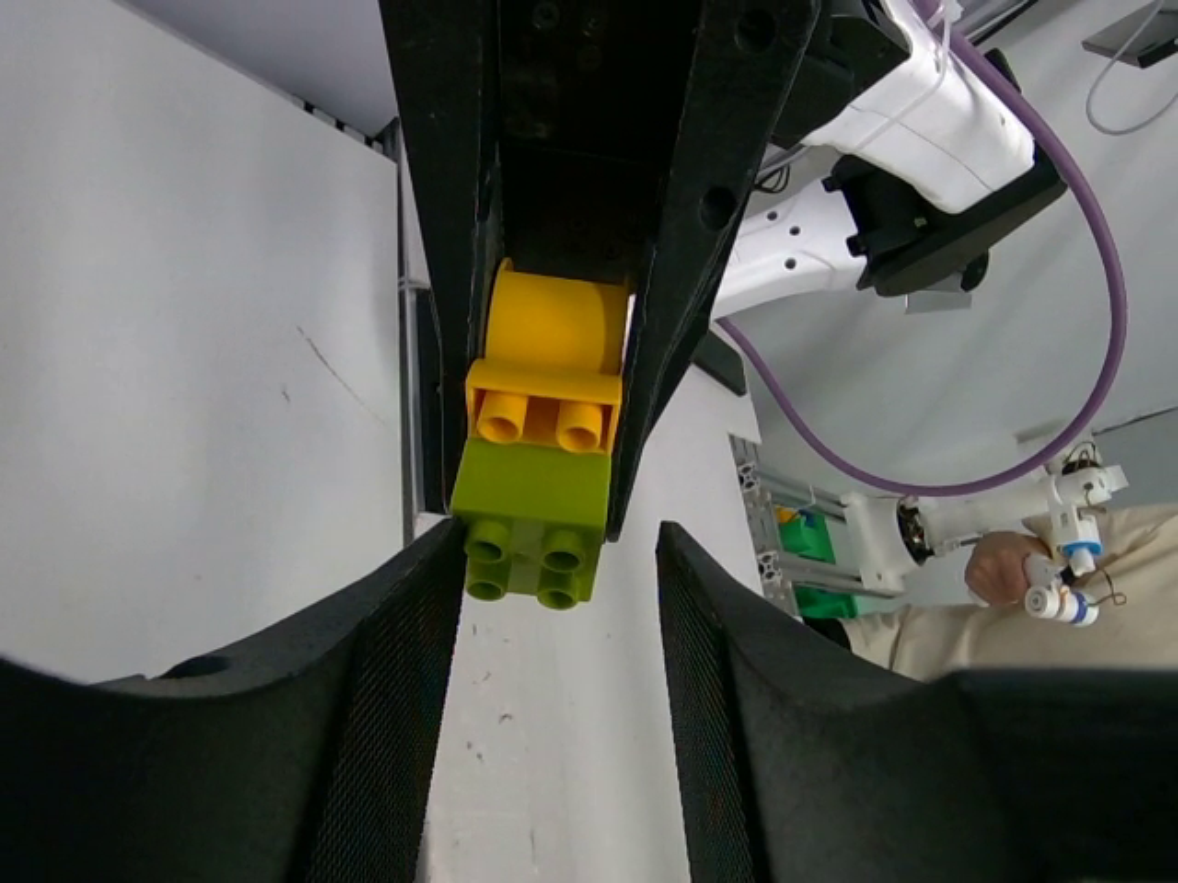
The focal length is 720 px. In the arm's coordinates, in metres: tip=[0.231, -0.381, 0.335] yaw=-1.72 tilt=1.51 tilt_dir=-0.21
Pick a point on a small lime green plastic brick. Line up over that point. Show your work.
Small lime green plastic brick: pixel (529, 501)
Where the gripper would land: (557, 531)
Error right in the picture ~ -0.010 m
Error up in the picture ~ 0.001 m
Picture right, in the arm's axes = (cos(yaw), sin(yaw)) = (cos(-1.72), sin(-1.72)) = (-0.149, -0.989)
Picture up, in the arm's axes = (-sin(yaw), cos(yaw)) = (0.989, -0.149)
Move = error right * picture right + error up * picture up = -0.010 * (-0.149, -0.989) + 0.001 * (0.989, -0.149) = (0.002, 0.010) m
New position = tip + move = (0.231, -0.381) + (0.002, 0.010) = (0.233, -0.371) m
Distance to move = sqrt(0.002**2 + 0.010**2) = 0.010 m
Lined up before the move (within 0.02 m)? 0.010 < 0.02, so yes
